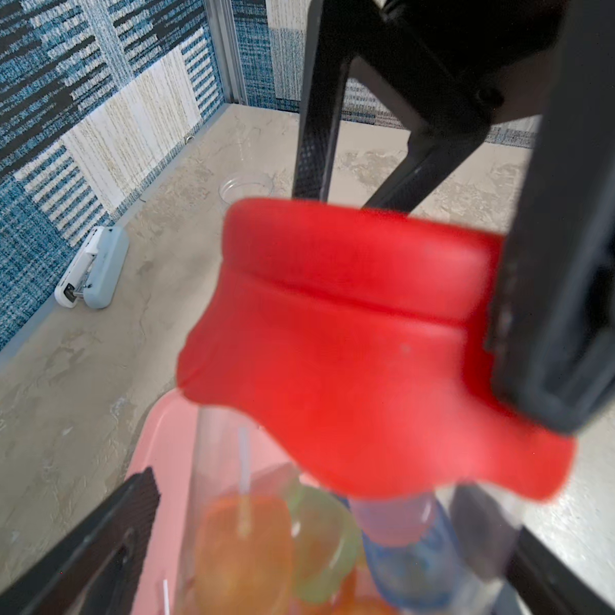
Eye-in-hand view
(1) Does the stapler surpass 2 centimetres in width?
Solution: yes
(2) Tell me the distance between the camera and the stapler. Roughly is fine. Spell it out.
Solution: thirty-nine centimetres
